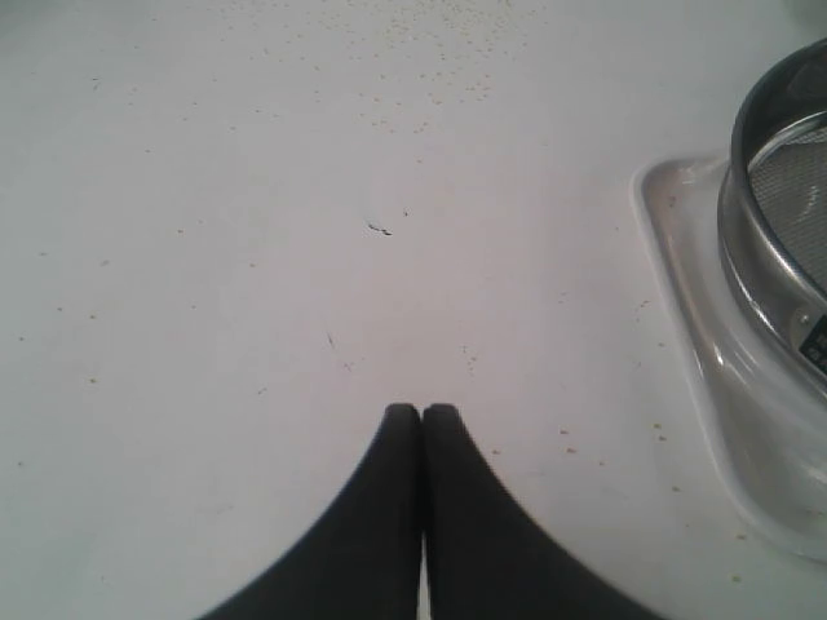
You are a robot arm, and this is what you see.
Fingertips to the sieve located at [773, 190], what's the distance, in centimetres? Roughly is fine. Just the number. 25
